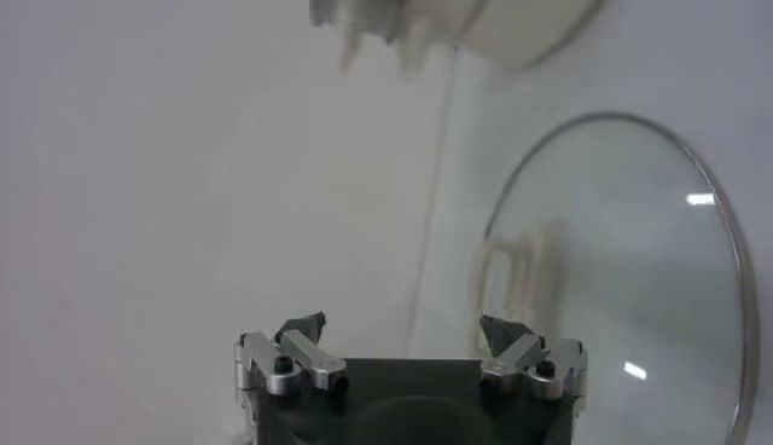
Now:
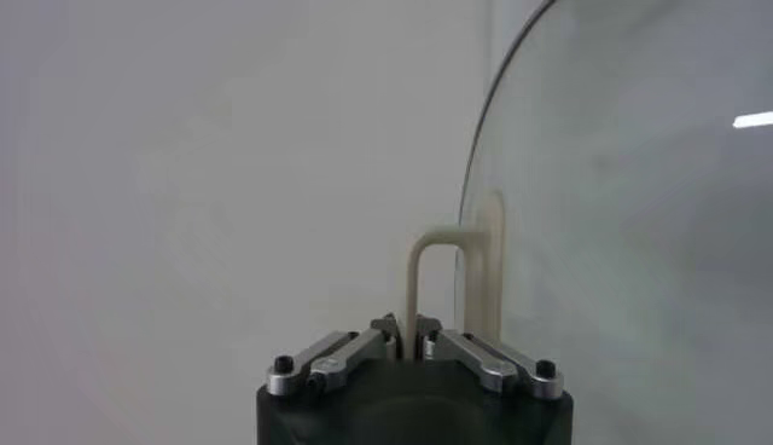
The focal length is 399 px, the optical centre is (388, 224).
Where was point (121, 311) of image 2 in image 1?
[61, 294]
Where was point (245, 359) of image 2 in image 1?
[176, 357]
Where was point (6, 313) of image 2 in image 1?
out of view
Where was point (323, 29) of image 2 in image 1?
[302, 78]
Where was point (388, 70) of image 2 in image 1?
[352, 122]
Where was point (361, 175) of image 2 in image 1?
[314, 207]
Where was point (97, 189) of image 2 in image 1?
[63, 176]
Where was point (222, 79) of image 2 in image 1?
[205, 101]
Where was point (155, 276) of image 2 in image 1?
[103, 266]
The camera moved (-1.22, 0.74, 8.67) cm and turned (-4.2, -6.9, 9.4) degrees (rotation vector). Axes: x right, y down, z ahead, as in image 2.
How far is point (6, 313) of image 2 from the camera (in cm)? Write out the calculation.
Same point in image 1: out of view, so can't triangulate
Depth ≈ 57.9 cm
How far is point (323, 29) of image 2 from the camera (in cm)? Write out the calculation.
Same point in image 1: (302, 78)
Lens distortion: small
Corrected for the turn = (302, 78) rotated by (4.2, 6.9, -9.4) degrees = (324, 60)
Shift in y = 60 - 29 = 31 px
Pixels from centre = 60 - 224 = -164 px
Depth = (focal length × move down - pixels from centre × move ahead) / shift = (399 × 0.74 - (-164) × 8.67) / 31 = (295.26 - (-1421.88)) / 31 = 1717.14 / 31 = 55.4 cm
